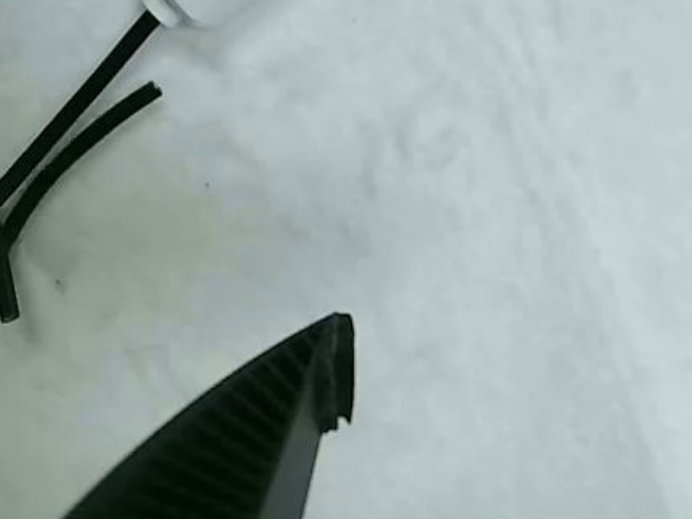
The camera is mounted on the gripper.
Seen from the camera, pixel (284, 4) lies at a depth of 21.6 centimetres.
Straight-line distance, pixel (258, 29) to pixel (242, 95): 2.0 centimetres.
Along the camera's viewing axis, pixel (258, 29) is 21.8 centimetres out.
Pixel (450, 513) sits 23.9 centimetres from the camera.
